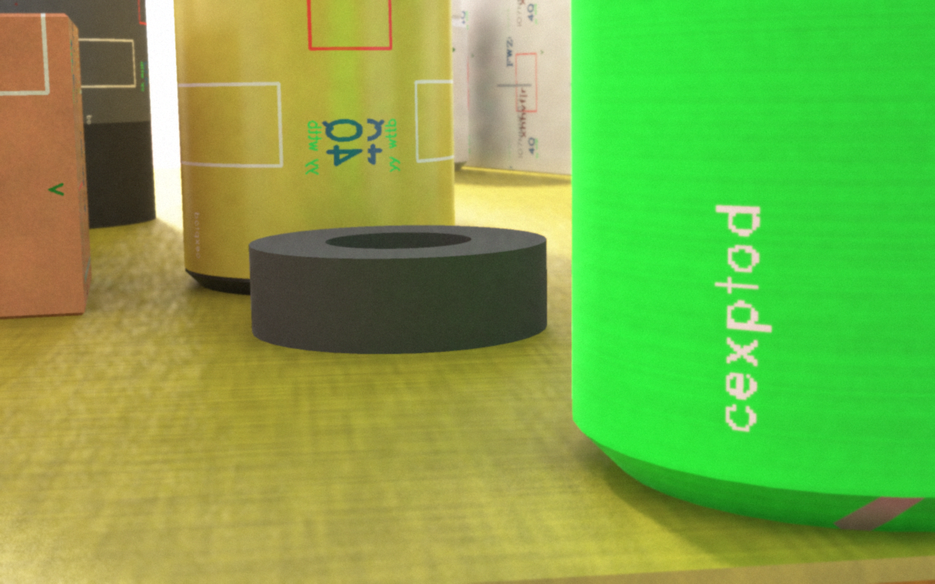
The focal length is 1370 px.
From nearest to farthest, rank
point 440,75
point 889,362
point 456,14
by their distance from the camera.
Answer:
point 889,362 → point 440,75 → point 456,14

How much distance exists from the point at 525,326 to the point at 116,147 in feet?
0.96

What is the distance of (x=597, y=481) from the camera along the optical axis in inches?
7.18

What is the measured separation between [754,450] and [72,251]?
20.6 centimetres

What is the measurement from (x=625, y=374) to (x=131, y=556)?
6.3 centimetres

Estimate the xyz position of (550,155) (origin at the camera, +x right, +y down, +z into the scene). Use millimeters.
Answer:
(49, -80, 807)

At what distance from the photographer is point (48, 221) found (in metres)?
0.32

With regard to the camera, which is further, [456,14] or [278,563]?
[456,14]

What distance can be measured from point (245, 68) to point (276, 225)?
39 millimetres

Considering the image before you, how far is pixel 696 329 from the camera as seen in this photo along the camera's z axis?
16.1 cm

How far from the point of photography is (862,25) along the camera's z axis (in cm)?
14.7

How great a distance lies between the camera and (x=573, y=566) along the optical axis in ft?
0.49

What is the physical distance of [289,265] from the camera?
27.6 cm

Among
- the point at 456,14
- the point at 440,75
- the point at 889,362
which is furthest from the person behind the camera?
the point at 456,14

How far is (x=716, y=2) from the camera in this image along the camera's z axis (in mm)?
154

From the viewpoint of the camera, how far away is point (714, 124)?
156 mm

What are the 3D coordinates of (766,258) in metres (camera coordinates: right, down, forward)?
(0.034, -0.004, 0.155)

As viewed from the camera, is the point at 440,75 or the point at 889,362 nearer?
the point at 889,362

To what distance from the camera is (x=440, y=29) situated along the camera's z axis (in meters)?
0.35

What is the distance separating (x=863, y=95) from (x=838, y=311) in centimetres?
2.4

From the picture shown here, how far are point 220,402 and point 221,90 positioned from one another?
5.15 inches

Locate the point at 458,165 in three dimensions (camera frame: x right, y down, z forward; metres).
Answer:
(-0.006, -0.078, 0.841)
